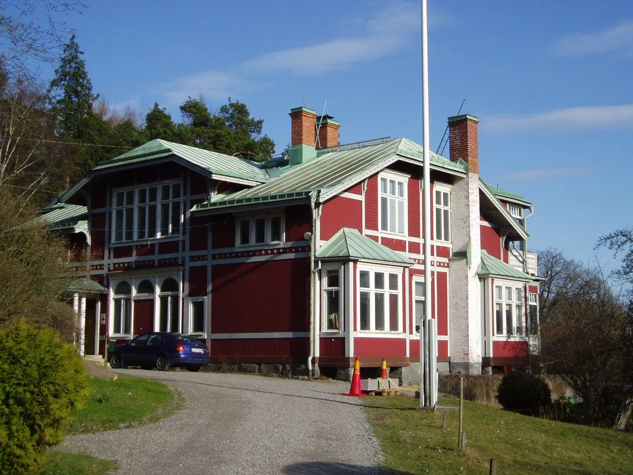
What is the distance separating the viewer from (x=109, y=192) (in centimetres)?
3167

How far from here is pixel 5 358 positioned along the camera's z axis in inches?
394

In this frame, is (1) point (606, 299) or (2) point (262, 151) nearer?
(1) point (606, 299)

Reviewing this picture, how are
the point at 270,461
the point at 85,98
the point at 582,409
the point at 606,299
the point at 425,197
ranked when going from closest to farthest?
the point at 270,461
the point at 425,197
the point at 582,409
the point at 606,299
the point at 85,98

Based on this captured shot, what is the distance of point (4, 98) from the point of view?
1145 cm

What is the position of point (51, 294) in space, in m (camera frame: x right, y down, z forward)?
(-7.88, 1.68, 24.28)

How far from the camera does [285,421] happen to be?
15256 millimetres

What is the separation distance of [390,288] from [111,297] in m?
11.3

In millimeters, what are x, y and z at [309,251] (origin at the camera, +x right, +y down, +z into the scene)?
(-234, 449, 25596)

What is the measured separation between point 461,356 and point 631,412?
7426mm

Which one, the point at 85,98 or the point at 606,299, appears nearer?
the point at 606,299

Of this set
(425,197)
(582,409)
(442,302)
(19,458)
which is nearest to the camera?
(19,458)

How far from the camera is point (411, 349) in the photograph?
27356mm

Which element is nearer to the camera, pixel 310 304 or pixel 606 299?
pixel 310 304

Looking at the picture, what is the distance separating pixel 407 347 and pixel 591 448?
1019 centimetres

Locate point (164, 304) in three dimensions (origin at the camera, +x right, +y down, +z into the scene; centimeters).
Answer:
(-552, 245, 2967)

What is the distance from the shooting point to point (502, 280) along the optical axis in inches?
1230

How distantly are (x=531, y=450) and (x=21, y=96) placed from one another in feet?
36.1

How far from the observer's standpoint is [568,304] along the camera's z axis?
3072 centimetres

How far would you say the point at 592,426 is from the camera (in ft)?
74.2

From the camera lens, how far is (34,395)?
32.6ft

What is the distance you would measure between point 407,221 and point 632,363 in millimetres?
13980

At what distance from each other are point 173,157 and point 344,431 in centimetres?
1629
